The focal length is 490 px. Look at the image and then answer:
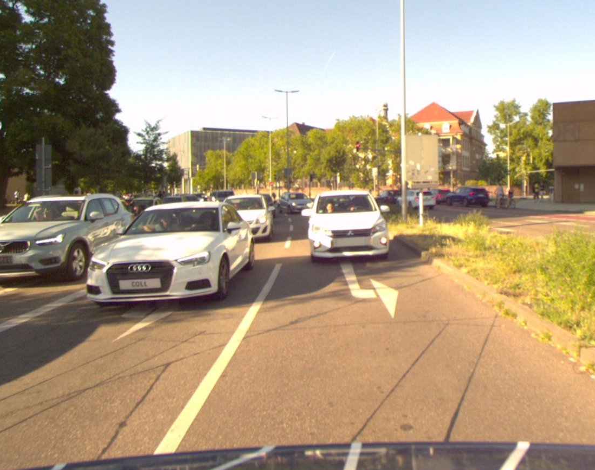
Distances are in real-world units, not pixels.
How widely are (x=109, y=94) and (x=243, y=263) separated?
35248 millimetres

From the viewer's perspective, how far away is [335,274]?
9615mm

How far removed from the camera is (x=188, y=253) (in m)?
6.97

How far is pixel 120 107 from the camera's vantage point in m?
38.3

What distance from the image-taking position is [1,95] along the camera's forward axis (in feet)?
102

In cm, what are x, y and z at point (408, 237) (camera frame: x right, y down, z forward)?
(335, 5, 1410)

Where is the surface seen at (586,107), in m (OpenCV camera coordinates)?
(20.97, -9.13, 32.58)

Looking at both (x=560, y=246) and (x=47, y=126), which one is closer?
(x=560, y=246)

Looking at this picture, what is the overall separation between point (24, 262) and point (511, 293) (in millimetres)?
7922

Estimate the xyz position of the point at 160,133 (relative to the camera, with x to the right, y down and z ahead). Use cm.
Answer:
(-980, -767, 3789)

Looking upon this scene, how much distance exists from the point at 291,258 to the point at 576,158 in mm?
30021

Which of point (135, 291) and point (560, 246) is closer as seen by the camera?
point (135, 291)

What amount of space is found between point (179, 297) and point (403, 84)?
14.8 m

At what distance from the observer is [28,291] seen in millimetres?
9744

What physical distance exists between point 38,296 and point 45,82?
2778 centimetres

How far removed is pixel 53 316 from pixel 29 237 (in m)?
2.45

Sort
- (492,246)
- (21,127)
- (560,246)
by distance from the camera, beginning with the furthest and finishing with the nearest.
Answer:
(21,127)
(492,246)
(560,246)

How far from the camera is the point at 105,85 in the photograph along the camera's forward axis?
3591 centimetres

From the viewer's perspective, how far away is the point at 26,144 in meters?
34.1

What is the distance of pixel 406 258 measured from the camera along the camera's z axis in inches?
433

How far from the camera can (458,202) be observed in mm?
37303

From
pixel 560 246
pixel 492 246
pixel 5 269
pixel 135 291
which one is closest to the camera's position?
pixel 135 291

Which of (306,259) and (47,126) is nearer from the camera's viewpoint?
(306,259)
